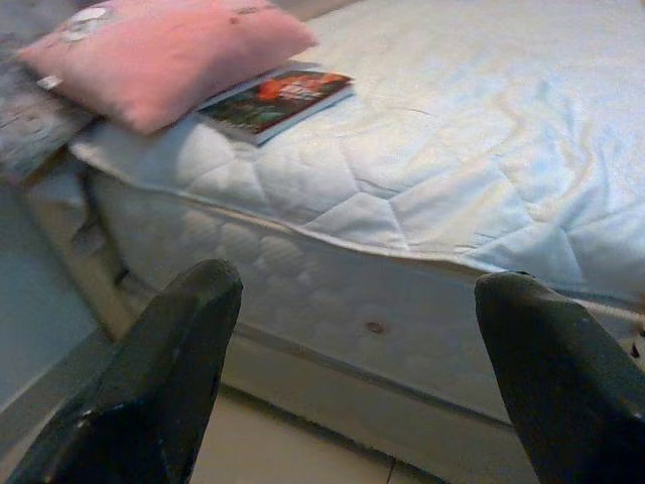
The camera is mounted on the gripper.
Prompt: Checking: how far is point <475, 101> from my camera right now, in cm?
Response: ~54.2 centimeters

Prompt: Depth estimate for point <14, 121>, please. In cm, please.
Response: ~55.3 centimeters

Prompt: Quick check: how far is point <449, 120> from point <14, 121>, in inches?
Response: ~22.9 inches

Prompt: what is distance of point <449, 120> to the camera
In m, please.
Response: ~0.504 meters

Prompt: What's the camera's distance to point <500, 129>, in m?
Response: ~0.471 meters

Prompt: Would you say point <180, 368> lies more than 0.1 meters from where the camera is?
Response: No

